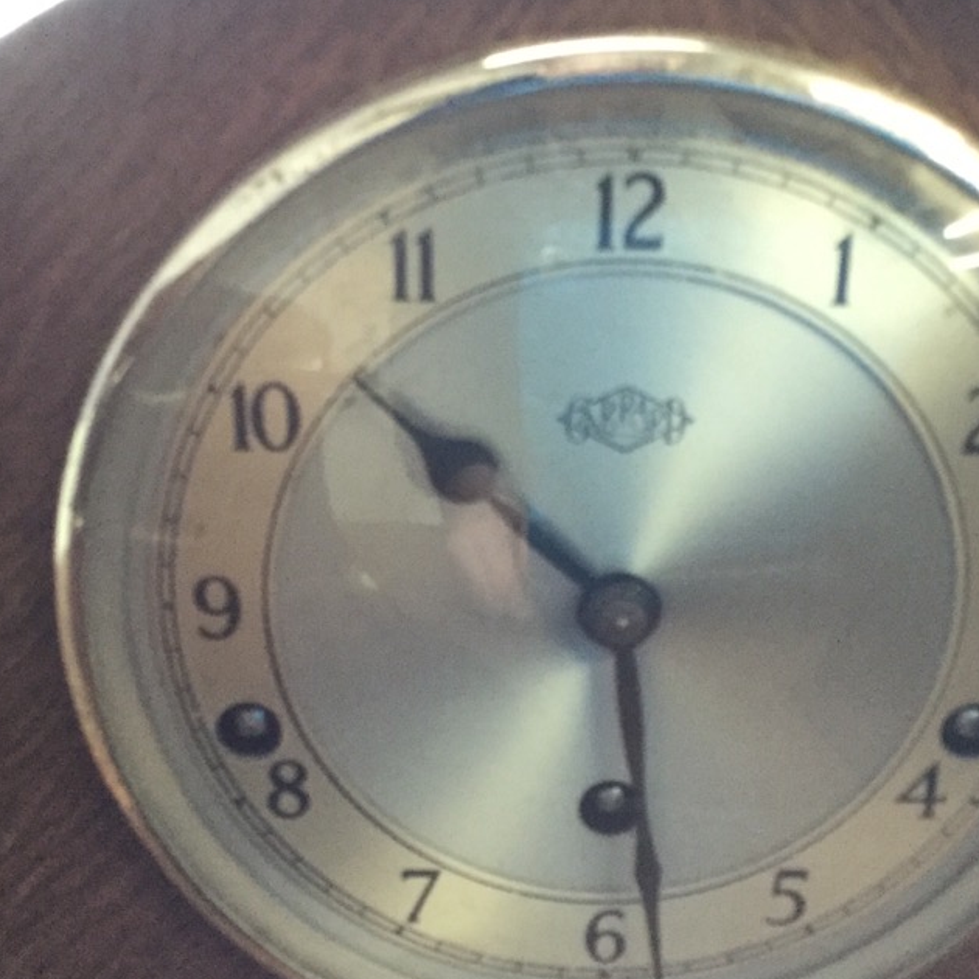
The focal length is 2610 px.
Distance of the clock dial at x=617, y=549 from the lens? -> 36.5 cm
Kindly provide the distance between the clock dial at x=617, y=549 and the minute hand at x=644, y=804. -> 4.0 cm
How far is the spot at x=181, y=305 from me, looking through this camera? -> 34.7 cm
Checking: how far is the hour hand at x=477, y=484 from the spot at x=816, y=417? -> 4.8 cm
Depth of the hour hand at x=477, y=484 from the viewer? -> 35.9 cm
